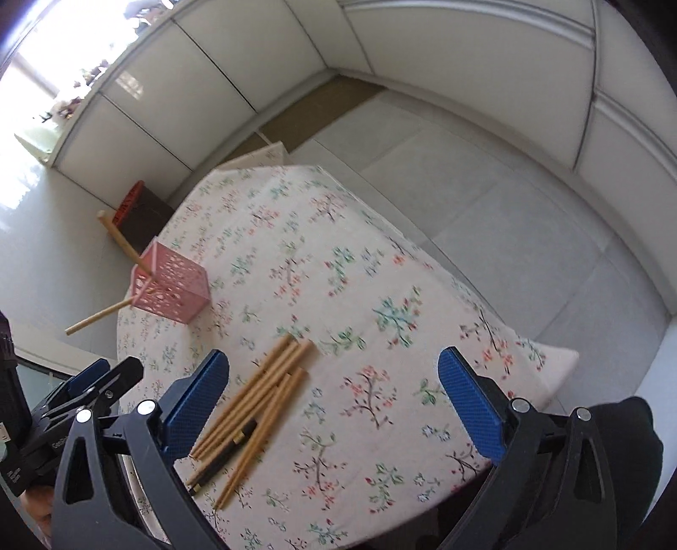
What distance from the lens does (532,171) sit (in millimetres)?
456

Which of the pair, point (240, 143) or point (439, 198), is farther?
point (240, 143)

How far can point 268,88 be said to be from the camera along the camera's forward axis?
90.5 centimetres

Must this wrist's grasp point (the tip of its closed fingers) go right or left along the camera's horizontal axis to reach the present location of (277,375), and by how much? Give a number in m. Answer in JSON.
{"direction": "left", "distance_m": 0.058}

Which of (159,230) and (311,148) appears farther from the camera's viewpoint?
(159,230)

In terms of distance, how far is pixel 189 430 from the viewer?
0.227 ft

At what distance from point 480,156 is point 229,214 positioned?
0.60 metres

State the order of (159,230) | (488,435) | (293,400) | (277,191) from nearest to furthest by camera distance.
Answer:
(488,435)
(293,400)
(277,191)
(159,230)

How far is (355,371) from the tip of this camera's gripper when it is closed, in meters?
0.11

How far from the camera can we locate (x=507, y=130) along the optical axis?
0.46 metres

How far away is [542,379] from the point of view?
15.5cm

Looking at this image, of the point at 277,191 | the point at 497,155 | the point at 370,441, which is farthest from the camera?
the point at 497,155

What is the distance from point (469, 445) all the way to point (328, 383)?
13.9 centimetres

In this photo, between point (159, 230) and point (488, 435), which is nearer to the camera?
point (488, 435)

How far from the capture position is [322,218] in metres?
0.30

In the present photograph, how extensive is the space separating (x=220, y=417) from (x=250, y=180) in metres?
0.38

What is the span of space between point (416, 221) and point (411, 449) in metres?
0.48

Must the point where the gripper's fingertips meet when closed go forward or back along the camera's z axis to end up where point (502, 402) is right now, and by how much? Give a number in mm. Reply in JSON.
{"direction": "back", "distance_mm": 63}

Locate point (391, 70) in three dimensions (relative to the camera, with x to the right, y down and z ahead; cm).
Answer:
(18.5, -67.6, 62.6)

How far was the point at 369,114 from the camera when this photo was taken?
0.77 meters

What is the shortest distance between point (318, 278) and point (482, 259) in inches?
14.24

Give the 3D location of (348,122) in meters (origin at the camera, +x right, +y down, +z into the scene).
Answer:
(0.049, -0.554, 0.797)

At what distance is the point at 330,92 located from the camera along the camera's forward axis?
37.29 inches

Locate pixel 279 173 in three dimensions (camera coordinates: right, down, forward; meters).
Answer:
(-0.087, -0.171, 0.389)

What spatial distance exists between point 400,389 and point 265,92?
122.5 centimetres

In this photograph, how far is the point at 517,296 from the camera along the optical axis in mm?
404

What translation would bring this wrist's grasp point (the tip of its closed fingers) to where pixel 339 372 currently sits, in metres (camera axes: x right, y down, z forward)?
(0.004, 0.049, 0.099)
